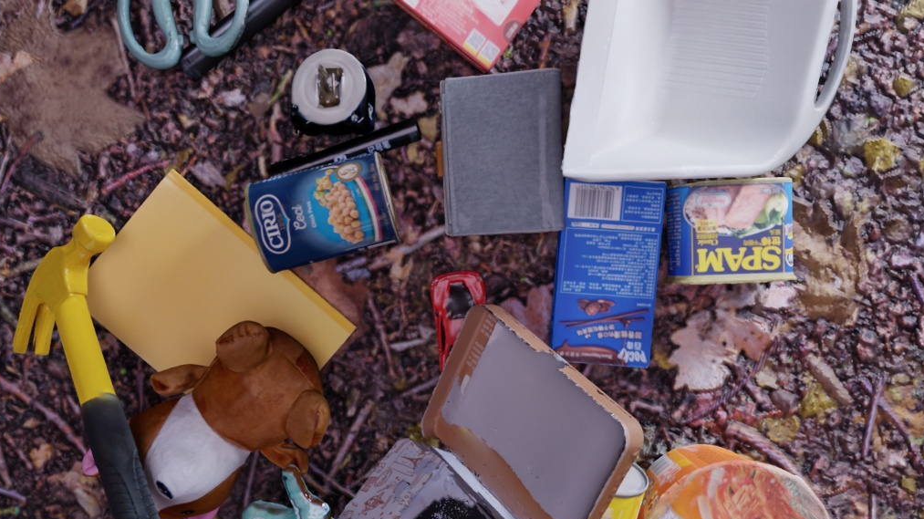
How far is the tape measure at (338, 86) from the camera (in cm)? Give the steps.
Endpoints: (332, 48), (332, 135)
True span ≈ 7.0 cm
Apparent span = 135 - 48 = 87 px
Focal length ≈ 840 px
Depth = focal length * true span / apparent span = 840 * 7.0 / 87 = 67.6 cm
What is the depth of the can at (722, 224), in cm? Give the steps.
Endpoints: (666, 230), (792, 230)
True span ≈ 10.4 cm
Apparent span = 792 - 666 = 126 px
Depth = focal length * true span / apparent span = 840 * 10.4 / 126 = 69.3 cm
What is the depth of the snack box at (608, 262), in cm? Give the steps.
Endpoints: (615, 181), (598, 363)
True span ≈ 15.4 cm
Apparent span = sqrt((615 - 598)^2 + (363 - 181)^2) = 183 px
Depth = focal length * true span / apparent span = 840 * 15.4 / 183 = 70.7 cm
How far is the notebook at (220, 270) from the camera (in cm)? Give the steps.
Endpoints: (137, 209), (321, 367)
True span ≈ 20.9 cm
Apparent span = sqrt((321 - 137)^2 + (367 - 209)^2) = 243 px
Depth = focal length * true span / apparent span = 840 * 20.9 / 243 = 72.2 cm
